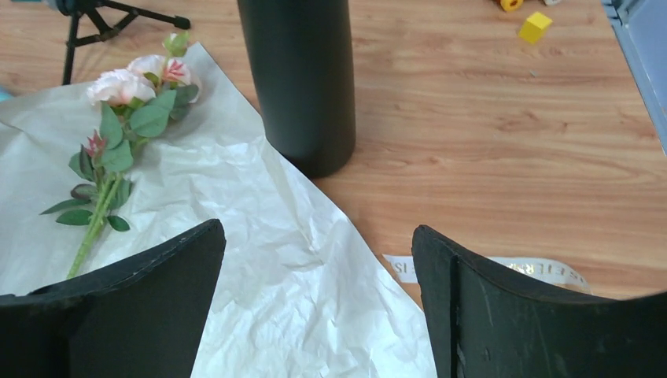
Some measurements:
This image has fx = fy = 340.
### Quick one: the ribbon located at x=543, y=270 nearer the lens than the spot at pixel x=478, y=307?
No

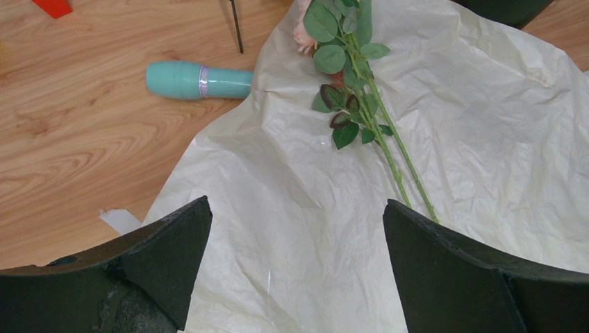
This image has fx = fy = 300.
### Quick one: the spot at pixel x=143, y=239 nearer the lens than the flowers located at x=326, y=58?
Yes

